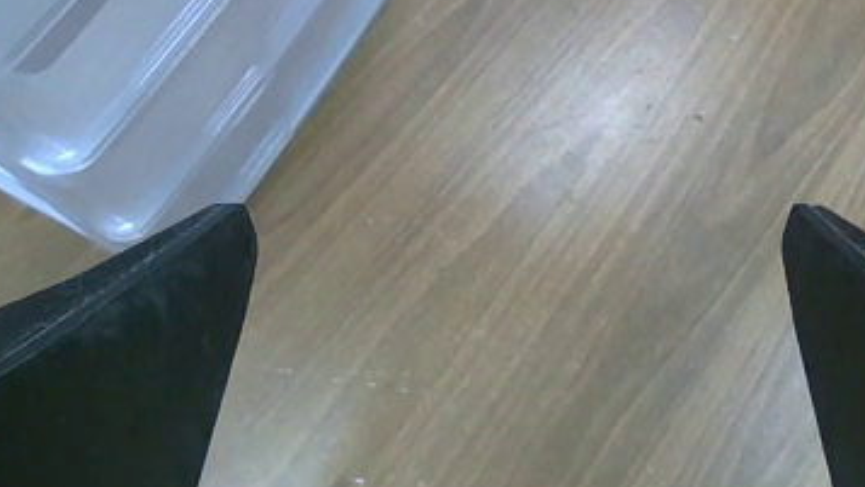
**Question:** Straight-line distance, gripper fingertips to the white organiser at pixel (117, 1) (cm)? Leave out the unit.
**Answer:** 13.0

